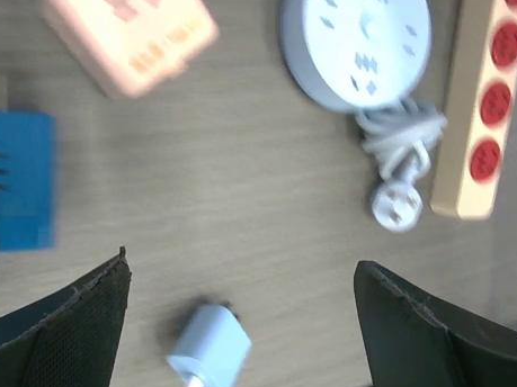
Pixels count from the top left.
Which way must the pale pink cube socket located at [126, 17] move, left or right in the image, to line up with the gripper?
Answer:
Right
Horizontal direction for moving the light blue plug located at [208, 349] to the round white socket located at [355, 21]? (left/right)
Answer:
Right
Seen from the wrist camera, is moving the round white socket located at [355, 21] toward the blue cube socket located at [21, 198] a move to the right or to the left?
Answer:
Left
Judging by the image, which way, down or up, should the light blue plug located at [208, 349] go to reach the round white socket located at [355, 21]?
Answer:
Up
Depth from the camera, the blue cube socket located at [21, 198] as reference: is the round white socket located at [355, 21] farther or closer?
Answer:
Farther
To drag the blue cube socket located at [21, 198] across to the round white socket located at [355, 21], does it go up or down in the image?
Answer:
Up
